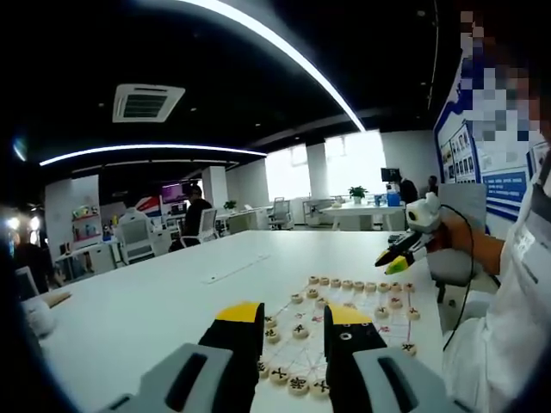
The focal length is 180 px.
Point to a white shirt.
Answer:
[508,318]

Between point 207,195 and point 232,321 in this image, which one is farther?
point 207,195

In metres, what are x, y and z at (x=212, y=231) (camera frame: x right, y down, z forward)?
(-1.127, 0.137, 2.514)

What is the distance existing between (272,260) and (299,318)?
0.364 m

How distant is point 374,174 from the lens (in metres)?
4.179

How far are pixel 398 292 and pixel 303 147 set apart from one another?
17.835 feet

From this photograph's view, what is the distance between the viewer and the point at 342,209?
2.329 meters

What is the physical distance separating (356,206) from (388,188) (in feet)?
6.939

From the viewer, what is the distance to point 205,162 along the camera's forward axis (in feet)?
19.410

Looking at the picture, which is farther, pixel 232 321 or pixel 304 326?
pixel 304 326

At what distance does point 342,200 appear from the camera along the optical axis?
4229 millimetres

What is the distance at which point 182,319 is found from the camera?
0.300 metres

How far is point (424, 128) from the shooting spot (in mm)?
3198

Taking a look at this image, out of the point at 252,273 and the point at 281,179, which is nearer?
the point at 252,273

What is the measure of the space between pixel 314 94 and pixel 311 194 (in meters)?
2.917

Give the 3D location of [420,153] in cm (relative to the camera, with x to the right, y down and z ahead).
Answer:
(327.8, -172.0, 342.2)

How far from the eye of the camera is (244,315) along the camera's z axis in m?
0.088

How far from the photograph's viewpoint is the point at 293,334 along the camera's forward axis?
0.837ft
